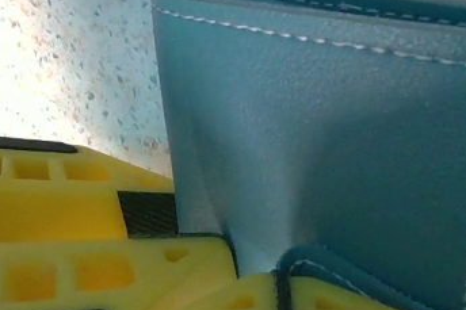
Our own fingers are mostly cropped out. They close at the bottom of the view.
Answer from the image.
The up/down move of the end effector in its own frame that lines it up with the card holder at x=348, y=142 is 3 cm up.
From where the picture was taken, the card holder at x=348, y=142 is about 8 cm away.
